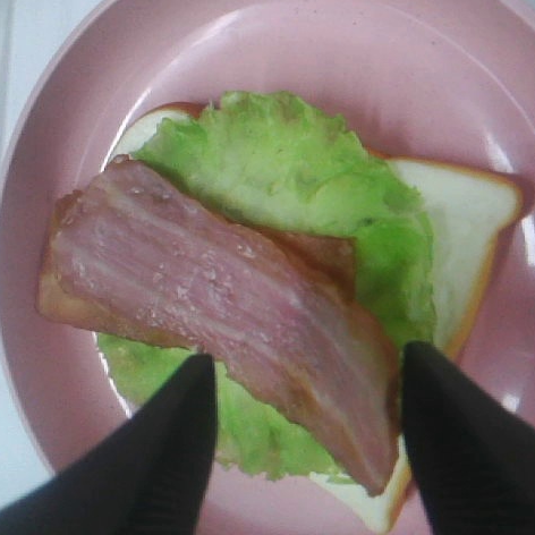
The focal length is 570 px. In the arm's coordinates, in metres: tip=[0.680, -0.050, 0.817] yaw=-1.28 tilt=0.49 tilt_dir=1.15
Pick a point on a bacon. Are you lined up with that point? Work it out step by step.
Bacon: at (145, 265)
Going straight down, the gripper lands at: (324, 370)
Error right in the picture ~ -0.064 m
Error up in the picture ~ 0.021 m
Picture right, in the arm's axes = (cos(yaw), sin(yaw)) = (cos(-1.28), sin(-1.28)) = (0.287, -0.958)
Picture up, in the arm's axes = (-sin(yaw), cos(yaw)) = (0.958, 0.287)
Move = error right * picture right + error up * picture up = -0.064 * (0.287, -0.958) + 0.021 * (0.958, 0.287) = (0.002, 0.067) m
New position = tip + move = (0.680, -0.050) + (0.002, 0.067) = (0.682, 0.017) m
Length of the move = sqrt(0.002**2 + 0.067**2) = 0.067 m
Lined up (within 0.02 m)? 0.067 >= 0.02, so no
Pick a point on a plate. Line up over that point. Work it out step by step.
Plate: at (458, 76)
Going straight down, the gripper lands at: (324, 370)
Error right in the picture ~ 0.026 m
Error up in the picture ~ 0.076 m
Picture right, in the arm's axes = (cos(yaw), sin(yaw)) = (cos(-1.28), sin(-1.28)) = (0.287, -0.958)
Picture up, in the arm's axes = (-sin(yaw), cos(yaw)) = (0.958, 0.287)
Move = error right * picture right + error up * picture up = 0.026 * (0.287, -0.958) + 0.076 * (0.958, 0.287) = (0.080, -0.003) m
New position = tip + move = (0.680, -0.050) + (0.080, -0.003) = (0.760, -0.053) m
Length of the move = sqrt(0.080**2 + (-0.003)**2) = 0.080 m
Lined up already (within 0.02 m)? 0.080 >= 0.02, so no
